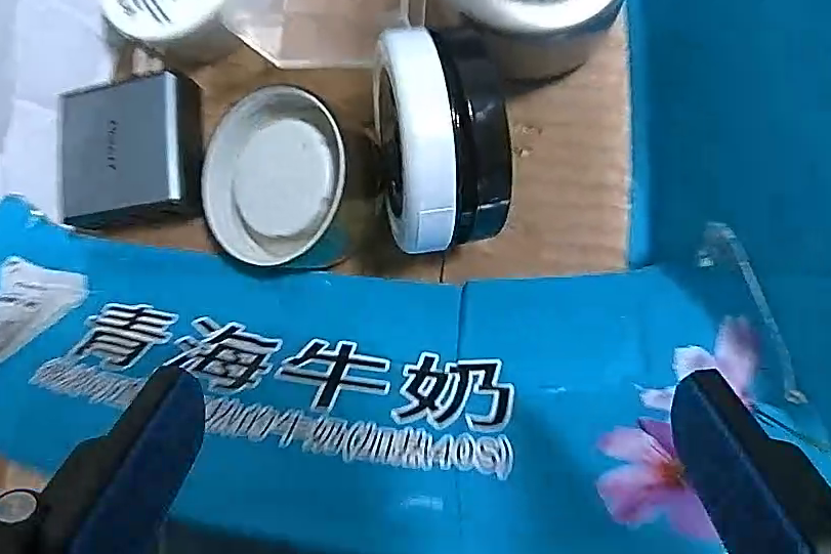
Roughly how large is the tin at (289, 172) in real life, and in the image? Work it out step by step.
Actual span ≈ 5.7 cm
Edges: (289, 85), (289, 268)
Span in pixels = 268 − 85 = 183 px
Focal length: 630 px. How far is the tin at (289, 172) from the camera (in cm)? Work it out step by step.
Distance = focal length × actual span / span in pixels = 630 × 5.7 / 183 = 19.6 cm
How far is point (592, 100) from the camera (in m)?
0.215
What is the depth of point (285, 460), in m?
0.141
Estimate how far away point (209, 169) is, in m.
0.201
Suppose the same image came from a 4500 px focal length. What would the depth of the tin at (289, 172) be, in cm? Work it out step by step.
Distance = focal length × actual span / span in pixels = 4500 × 5.7 / 183 = 140.2 cm
